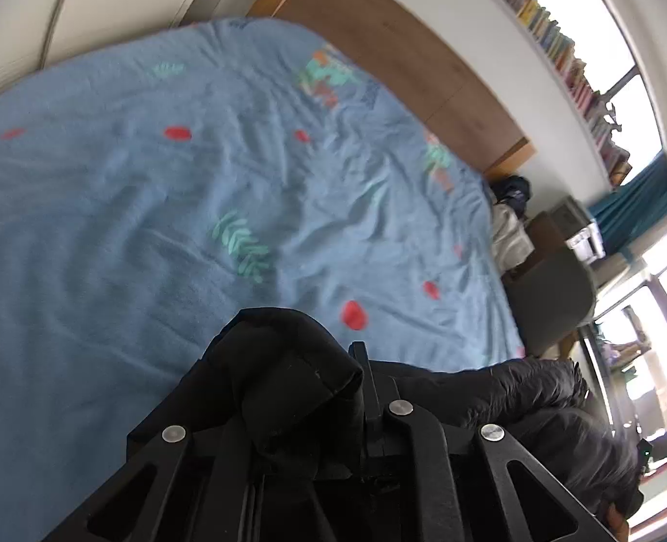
point [76, 291] depth value (cm): 17.7
nearer the camera, the blue printed sheet at [153, 215] or point [417, 334]: blue printed sheet at [153, 215]
depth reading for point [313, 148] (cm): 57.5
point [465, 368] depth estimate (cm): 49.3
proximity winner point [337, 139] vs point [284, 193]: point [284, 193]
point [248, 151] camera distance (cm): 43.4
